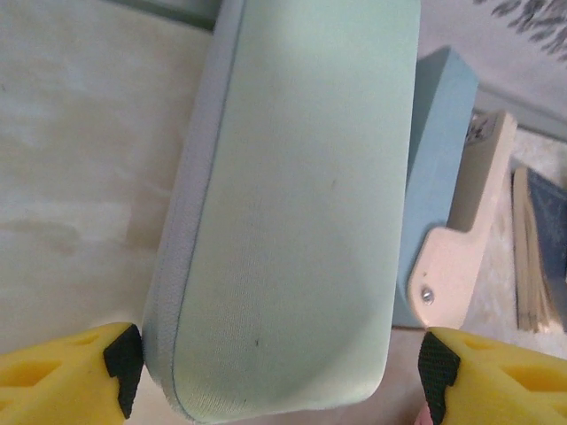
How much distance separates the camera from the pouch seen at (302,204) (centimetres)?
9.0 centimetres

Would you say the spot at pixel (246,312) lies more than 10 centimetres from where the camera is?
nope

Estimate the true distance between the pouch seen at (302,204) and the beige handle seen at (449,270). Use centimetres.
9.3 centimetres

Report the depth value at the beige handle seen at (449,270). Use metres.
0.148 metres

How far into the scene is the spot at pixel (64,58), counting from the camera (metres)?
0.106 metres

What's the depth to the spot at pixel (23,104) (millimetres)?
98 millimetres

